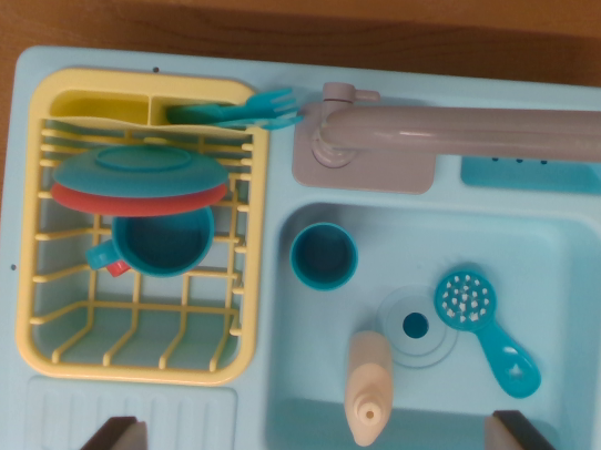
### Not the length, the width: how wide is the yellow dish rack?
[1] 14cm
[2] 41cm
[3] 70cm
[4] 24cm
1

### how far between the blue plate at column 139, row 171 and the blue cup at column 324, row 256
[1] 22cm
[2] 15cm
2

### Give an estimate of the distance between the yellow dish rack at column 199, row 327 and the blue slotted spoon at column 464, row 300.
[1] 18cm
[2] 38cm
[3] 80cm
1

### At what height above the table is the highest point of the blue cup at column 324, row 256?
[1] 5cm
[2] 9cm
2

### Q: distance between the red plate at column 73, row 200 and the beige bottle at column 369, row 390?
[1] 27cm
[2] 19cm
2

